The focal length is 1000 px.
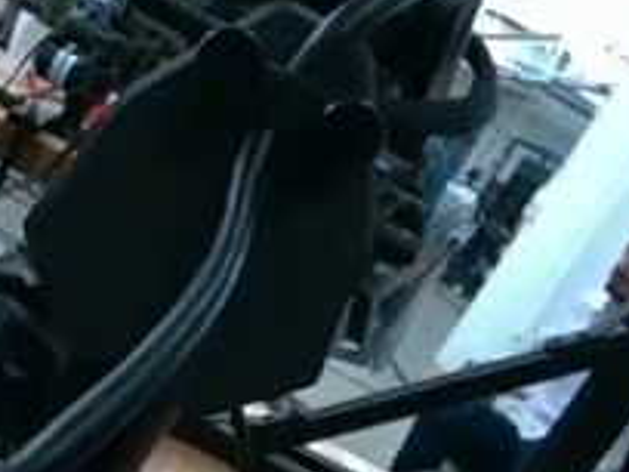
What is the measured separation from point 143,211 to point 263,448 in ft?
2.046

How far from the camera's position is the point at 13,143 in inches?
65.98

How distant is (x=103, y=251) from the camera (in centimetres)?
18.5

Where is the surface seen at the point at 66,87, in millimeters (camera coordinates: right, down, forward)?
(-451, -268, 1800)

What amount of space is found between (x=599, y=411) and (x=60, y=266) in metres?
0.663

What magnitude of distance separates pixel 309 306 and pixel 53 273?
1.95 inches

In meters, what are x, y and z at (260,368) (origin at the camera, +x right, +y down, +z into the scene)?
(-0.011, 0.026, 0.197)

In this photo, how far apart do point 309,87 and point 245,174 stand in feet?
0.064

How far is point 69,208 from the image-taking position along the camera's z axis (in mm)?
187

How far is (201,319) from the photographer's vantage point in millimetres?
180

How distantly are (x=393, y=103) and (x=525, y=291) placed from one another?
4289 mm

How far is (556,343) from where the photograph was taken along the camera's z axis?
0.789 meters

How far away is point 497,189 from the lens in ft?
15.849

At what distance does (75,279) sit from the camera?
0.186 metres

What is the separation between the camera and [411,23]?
263 millimetres

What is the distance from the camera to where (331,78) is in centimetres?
19.5

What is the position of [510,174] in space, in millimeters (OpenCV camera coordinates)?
(861, -265, 4835)
